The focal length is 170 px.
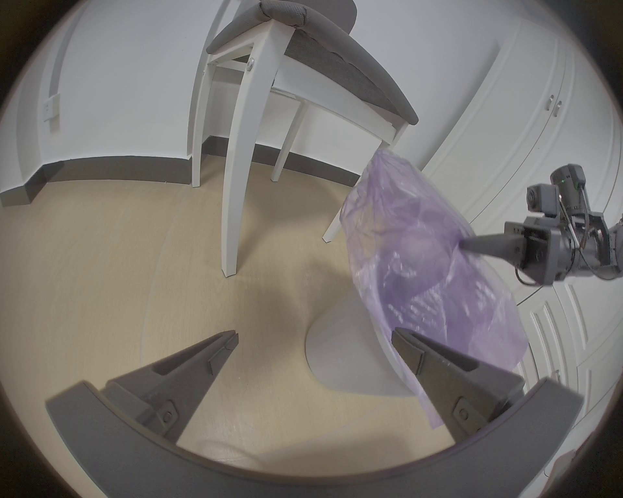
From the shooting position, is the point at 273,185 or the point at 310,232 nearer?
the point at 310,232

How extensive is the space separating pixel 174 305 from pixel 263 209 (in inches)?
15.37

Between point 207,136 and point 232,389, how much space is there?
33.59 inches

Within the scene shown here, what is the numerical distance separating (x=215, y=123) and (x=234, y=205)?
65.5cm

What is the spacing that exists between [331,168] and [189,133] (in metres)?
0.717

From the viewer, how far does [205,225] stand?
40.9 cm

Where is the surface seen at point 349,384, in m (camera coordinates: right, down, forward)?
(0.060, 0.207, 0.212)

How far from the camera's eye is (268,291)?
370 millimetres

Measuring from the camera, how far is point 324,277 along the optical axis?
1.519 ft

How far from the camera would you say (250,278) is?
0.372 meters

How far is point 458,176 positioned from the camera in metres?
0.595

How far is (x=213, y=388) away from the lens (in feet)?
0.677

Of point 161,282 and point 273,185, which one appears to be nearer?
point 161,282

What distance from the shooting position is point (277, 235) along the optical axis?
1.622 feet

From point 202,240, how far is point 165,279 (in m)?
0.132

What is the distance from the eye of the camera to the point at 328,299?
422mm

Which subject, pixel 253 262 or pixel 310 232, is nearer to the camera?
pixel 253 262

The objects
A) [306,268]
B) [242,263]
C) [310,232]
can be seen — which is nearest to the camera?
[242,263]

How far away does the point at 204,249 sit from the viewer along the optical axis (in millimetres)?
367

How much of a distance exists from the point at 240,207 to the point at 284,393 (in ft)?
1.076

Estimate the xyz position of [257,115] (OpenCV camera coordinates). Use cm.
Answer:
(-5.6, -14.2, 14.4)

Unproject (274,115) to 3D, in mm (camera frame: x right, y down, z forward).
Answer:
(-158, -589, 605)

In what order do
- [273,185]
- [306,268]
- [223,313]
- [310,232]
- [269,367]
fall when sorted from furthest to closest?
[273,185] > [310,232] > [306,268] > [223,313] > [269,367]
